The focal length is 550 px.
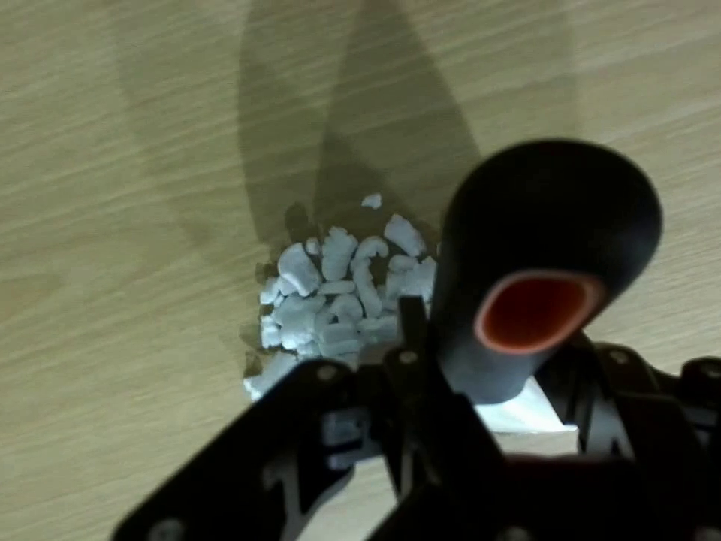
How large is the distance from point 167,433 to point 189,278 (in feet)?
0.371

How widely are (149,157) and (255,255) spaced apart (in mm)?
85

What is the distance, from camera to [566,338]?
116 millimetres

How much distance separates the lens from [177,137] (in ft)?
1.075

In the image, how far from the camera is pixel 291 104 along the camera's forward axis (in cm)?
31.5

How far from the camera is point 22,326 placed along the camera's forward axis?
0.371 meters

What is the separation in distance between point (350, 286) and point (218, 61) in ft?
0.485

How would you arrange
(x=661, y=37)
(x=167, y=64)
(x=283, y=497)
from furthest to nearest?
(x=167, y=64)
(x=661, y=37)
(x=283, y=497)

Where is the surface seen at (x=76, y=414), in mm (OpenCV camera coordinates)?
(-194, 99, 384)

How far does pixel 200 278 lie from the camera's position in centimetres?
34.8

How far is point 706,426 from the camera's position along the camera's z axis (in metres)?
0.116

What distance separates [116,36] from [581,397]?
31.4 centimetres

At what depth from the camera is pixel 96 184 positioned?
341 millimetres

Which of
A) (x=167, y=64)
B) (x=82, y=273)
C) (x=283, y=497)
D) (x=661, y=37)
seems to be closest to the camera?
(x=283, y=497)

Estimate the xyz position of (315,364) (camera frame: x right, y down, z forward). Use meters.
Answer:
(-0.010, 0.020, 0.120)

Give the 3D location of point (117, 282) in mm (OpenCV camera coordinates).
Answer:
(-155, 8, 356)

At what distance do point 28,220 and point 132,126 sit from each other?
0.094m

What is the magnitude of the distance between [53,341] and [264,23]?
0.807 feet

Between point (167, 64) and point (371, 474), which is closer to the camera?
point (167, 64)

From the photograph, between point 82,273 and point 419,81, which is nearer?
point 419,81

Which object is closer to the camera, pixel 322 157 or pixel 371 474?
pixel 322 157

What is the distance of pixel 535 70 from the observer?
0.966ft

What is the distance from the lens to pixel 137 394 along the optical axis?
374 mm
